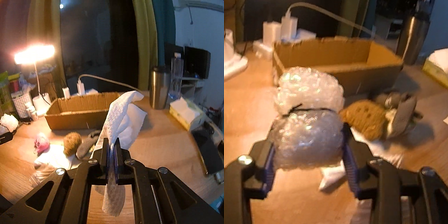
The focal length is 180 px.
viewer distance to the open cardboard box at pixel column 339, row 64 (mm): 421
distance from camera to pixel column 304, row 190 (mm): 198
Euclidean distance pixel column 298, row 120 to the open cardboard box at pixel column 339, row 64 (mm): 342
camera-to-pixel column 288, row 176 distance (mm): 206
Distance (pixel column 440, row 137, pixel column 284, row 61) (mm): 363
